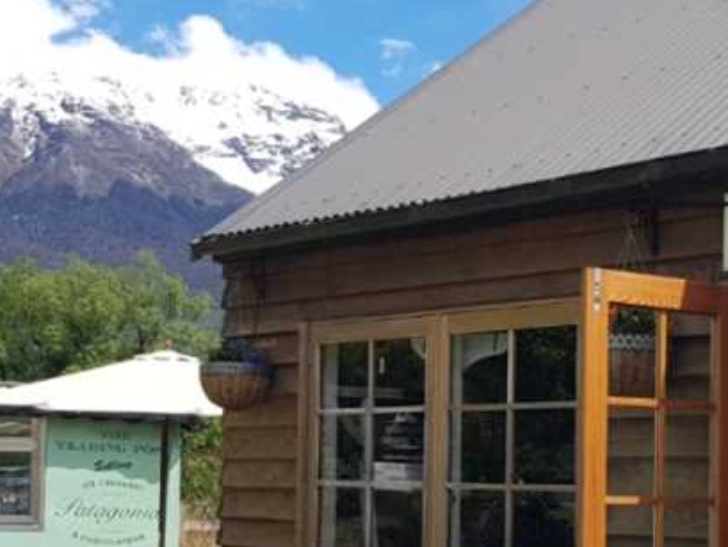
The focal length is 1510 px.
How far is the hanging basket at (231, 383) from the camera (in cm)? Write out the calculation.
Opposite edges: (200, 380), (271, 380)
Actual size ≈ 37.4 cm
Apparent size = 271 - 200 = 71 px
Depth = focal length · actual size / apparent size = 1510 · 37.4 / 71 = 795.4 cm
